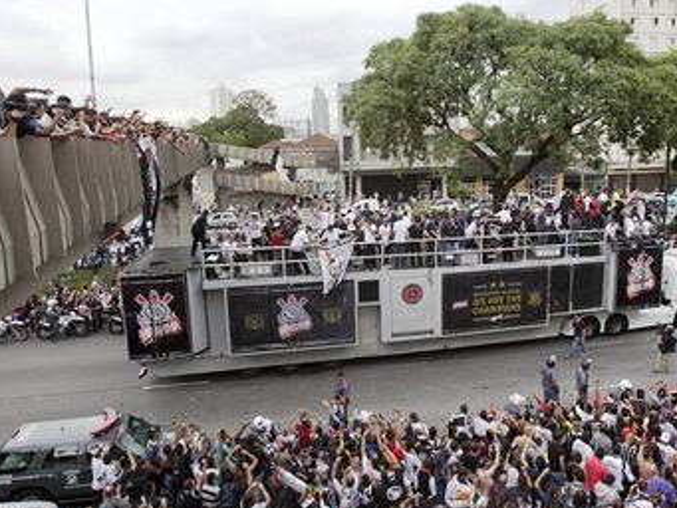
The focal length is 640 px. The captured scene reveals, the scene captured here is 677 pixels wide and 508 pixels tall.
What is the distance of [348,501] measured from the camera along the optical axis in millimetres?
8002

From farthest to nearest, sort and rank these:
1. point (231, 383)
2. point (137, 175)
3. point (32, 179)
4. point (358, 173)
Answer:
point (358, 173) → point (231, 383) → point (137, 175) → point (32, 179)

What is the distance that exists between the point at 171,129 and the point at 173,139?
41.7 inches

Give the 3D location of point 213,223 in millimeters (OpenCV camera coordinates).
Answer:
(-6508, -1678, 34902)

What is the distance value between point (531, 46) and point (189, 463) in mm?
21458

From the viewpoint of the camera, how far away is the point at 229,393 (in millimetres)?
15926

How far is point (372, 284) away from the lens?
16466 millimetres

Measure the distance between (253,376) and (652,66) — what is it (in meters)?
23.4

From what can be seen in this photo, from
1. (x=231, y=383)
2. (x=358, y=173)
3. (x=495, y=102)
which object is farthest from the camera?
(x=358, y=173)

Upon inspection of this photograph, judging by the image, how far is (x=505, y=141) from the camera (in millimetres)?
26054

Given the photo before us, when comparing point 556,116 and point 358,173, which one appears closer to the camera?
point 556,116

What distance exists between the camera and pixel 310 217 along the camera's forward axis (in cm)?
3763

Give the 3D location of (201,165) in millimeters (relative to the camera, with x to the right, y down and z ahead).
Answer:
(-5643, -3747, 27563)

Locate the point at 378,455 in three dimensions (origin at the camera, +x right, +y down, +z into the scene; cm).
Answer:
(63, 305, 974)

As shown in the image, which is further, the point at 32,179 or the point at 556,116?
the point at 556,116

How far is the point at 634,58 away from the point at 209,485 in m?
25.7

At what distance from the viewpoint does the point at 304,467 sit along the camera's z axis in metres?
9.66

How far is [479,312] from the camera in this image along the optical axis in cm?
1711

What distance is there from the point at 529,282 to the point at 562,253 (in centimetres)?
139

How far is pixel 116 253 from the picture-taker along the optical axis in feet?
97.2

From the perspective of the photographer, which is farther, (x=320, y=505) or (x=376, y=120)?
(x=376, y=120)

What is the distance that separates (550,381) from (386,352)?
5315 millimetres

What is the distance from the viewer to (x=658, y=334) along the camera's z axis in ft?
57.1
